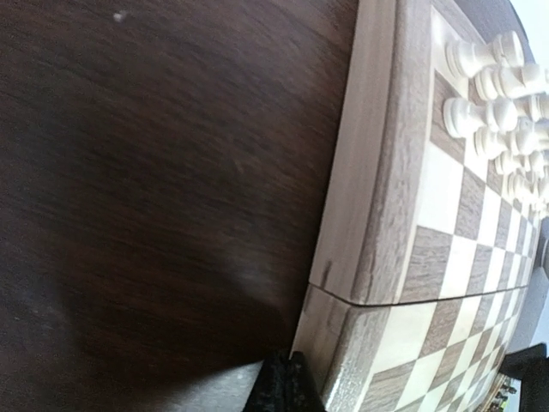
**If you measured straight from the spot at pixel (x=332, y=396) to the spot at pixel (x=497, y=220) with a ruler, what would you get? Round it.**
14 centimetres

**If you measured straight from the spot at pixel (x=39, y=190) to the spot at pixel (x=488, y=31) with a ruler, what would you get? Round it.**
28 centimetres

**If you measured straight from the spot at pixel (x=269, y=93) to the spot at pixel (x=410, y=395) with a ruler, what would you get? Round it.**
15 centimetres

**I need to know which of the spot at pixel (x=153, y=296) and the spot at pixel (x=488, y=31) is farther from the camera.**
The spot at pixel (x=488, y=31)

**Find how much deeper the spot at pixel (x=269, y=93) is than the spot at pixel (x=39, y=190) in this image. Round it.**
3 centimetres

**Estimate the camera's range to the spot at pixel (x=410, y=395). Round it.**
12 centimetres

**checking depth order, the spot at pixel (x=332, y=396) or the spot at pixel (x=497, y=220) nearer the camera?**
The spot at pixel (x=332, y=396)

